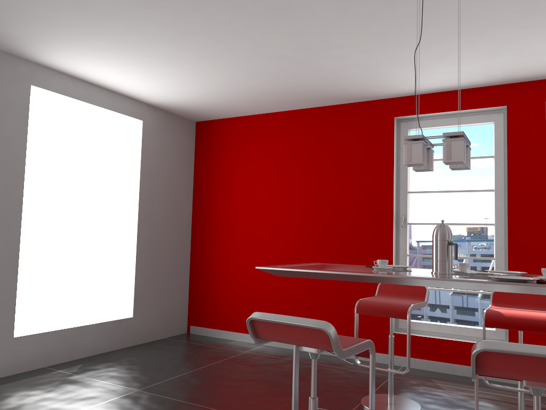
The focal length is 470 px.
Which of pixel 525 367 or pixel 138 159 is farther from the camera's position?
pixel 138 159

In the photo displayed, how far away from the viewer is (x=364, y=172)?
480 centimetres

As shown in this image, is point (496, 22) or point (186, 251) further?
point (186, 251)

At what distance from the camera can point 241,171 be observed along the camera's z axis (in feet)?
18.2

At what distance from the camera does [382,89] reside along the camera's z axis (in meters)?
4.47

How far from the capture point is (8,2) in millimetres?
2993

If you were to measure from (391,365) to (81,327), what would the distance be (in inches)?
111

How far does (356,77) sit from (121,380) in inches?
126

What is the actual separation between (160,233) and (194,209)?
2.03 feet

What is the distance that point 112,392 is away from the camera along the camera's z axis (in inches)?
137

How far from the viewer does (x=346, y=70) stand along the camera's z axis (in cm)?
401

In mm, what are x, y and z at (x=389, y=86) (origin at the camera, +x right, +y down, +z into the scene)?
(1082, -1096, 4390)

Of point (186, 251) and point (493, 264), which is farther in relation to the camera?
point (186, 251)

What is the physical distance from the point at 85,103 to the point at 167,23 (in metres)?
1.70

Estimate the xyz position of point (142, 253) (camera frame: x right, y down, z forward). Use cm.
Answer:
(-141, 52, 510)

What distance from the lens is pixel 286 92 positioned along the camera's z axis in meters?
4.64

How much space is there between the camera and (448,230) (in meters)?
2.49

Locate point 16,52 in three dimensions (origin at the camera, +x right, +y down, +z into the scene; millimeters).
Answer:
(-2069, -1231, 3811)

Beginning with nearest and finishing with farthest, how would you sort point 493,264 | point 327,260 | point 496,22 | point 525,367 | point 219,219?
point 525,367 → point 496,22 → point 493,264 → point 327,260 → point 219,219

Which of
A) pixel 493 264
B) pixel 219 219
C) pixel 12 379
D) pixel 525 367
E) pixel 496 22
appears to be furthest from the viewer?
pixel 219 219

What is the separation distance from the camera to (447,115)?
180 inches

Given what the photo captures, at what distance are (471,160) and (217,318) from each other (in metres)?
3.25

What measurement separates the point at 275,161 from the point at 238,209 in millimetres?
721
